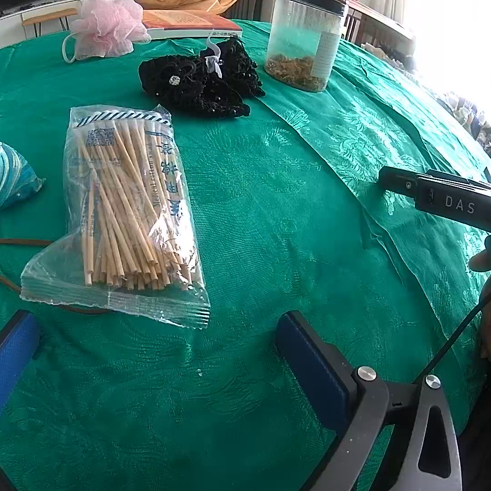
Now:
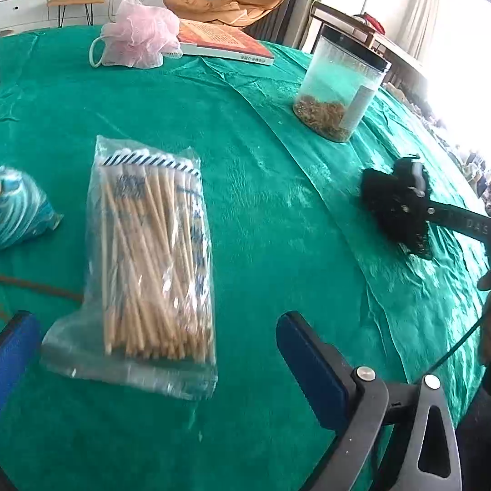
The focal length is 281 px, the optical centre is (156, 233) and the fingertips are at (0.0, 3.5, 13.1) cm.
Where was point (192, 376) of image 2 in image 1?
[180, 303]
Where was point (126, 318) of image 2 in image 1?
[105, 250]
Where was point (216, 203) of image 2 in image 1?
[191, 150]
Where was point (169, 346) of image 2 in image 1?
[151, 272]
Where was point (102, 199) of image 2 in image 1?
[77, 152]
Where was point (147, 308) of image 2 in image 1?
[124, 237]
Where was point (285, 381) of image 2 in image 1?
[287, 304]
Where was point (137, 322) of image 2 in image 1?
[116, 252]
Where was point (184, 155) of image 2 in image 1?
[154, 110]
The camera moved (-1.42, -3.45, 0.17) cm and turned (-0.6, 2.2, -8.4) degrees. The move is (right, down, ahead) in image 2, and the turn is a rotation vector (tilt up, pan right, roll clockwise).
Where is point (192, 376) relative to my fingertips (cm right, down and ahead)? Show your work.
Match in image 1: (180, 303)
Lens distortion: too large to triangulate
Depth ≈ 11.1 cm
Right of the camera ≈ 1.5 cm
Down from the camera ≈ 6.3 cm
Offset = (right, down, depth) - fingertips = (1.5, 6.3, 11.1) - (0.0, 3.5, 13.1) = (1.5, 2.8, -2.0) cm
Between the fingers? no
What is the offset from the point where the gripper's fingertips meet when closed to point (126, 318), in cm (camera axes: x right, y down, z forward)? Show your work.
Match in image 1: (105, 250)
Lens distortion: small
With the camera's turn undone = (105, 250) rotated by (0.6, -2.2, 8.4) degrees = (92, 239)
Disparity in y = 239 - 318 = -79 px
Pixels from centre = 239 - 233 = 6 px
Depth = (focal length × move down - pixels from centre × move ahead) / disparity = (281 × (-3.45) - 6 × 0.17) / (-79) = (-969.45 - 1.02) / (-79) = -970.47 / (-79) = 12.3 cm
Right of the camera ≈ -1.4 cm
Down from the camera ≈ 3.9 cm
Offset = (right, down, depth) - fingertips = (-1.4, 3.9, 12.3) - (0.0, 3.5, 13.1) = (-1.4, 0.4, -0.8) cm
Between the fingers? yes
